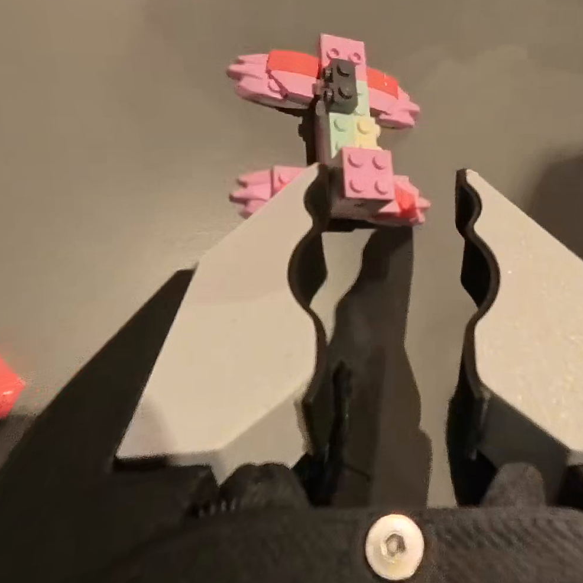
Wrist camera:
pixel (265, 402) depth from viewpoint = 7.5 centimetres
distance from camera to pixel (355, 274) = 16.4 centimetres
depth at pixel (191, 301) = 9.4 centimetres
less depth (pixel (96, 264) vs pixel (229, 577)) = Pixel (229, 577)
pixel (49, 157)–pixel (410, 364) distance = 12.5 centimetres
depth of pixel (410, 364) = 16.4 centimetres
